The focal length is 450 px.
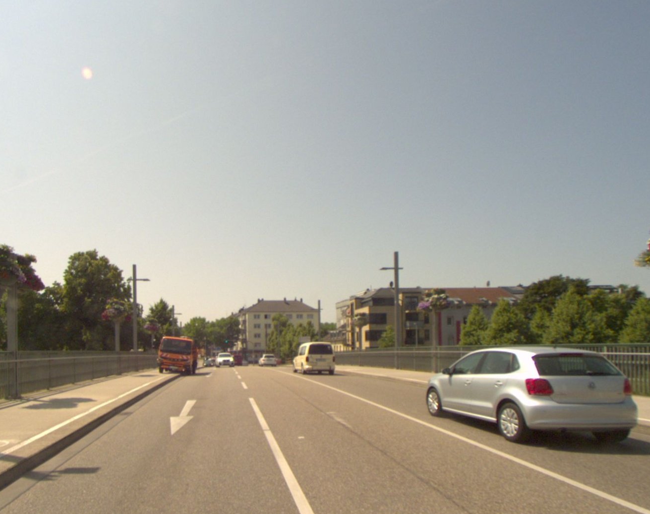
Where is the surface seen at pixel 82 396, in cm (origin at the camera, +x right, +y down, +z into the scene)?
(-757, 419, 1242)

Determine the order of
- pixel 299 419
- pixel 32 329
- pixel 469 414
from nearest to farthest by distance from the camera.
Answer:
pixel 469 414 < pixel 299 419 < pixel 32 329

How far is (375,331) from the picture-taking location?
74.3 metres

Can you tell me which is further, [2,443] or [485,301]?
[485,301]

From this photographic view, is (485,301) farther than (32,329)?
Yes

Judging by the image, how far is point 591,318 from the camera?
5453 cm

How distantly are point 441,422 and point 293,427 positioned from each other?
10.1 ft

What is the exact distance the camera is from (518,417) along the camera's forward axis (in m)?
6.78

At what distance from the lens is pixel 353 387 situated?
55.7 feet

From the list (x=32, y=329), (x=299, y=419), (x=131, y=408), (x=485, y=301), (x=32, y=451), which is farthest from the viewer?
(x=485, y=301)

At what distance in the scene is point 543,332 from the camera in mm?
61253

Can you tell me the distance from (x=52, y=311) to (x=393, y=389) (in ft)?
171

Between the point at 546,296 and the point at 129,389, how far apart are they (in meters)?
63.2

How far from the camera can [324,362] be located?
23.4 meters

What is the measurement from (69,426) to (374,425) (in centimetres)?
598

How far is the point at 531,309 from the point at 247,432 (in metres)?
64.7

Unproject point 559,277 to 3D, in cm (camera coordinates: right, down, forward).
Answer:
(3066, 355, 6955)

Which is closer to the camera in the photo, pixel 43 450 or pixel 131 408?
pixel 43 450

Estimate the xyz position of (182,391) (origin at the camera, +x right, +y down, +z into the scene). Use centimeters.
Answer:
(-528, 485, 1541)

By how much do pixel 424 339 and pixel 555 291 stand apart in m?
18.4

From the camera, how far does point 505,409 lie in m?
7.16

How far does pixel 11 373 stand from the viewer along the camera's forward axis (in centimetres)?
1044

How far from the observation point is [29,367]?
37.9 feet
